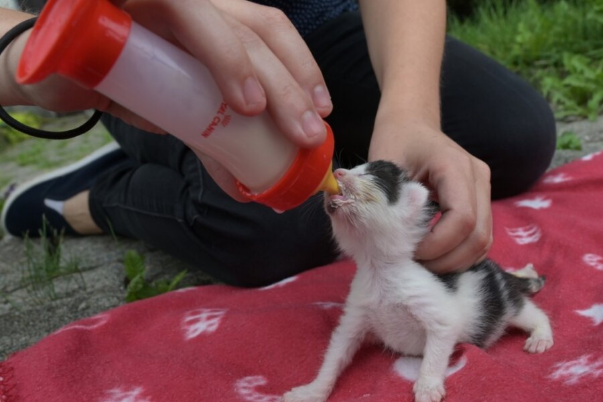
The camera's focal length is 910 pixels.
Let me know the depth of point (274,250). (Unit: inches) 25.6
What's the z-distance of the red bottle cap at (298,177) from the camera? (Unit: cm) 43.6
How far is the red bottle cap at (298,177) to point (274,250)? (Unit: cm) 22.1
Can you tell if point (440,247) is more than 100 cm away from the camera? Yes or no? No
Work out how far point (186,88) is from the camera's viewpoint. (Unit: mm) 411
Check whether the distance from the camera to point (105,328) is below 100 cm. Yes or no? Yes
